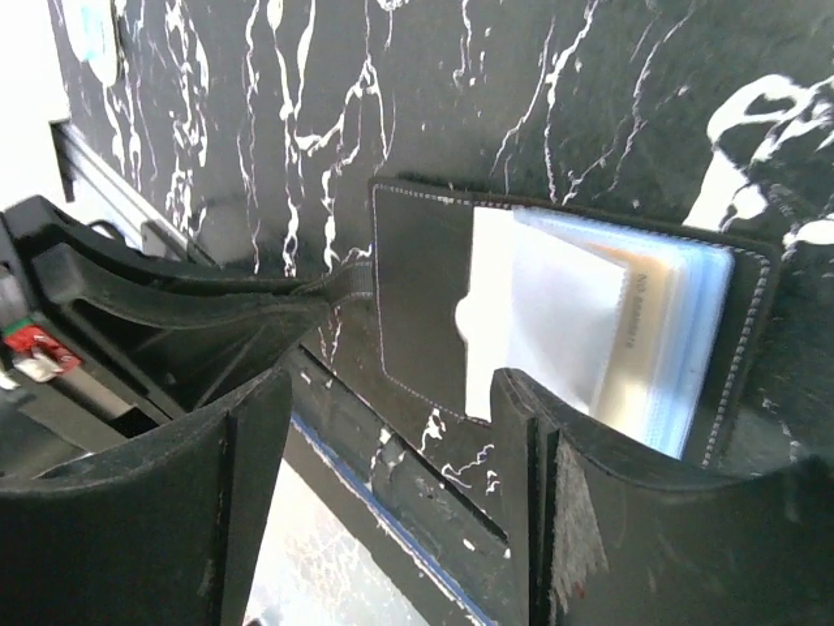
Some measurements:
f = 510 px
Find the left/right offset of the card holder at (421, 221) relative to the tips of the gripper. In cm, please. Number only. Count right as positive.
1.1
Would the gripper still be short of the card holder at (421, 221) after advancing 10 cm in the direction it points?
no
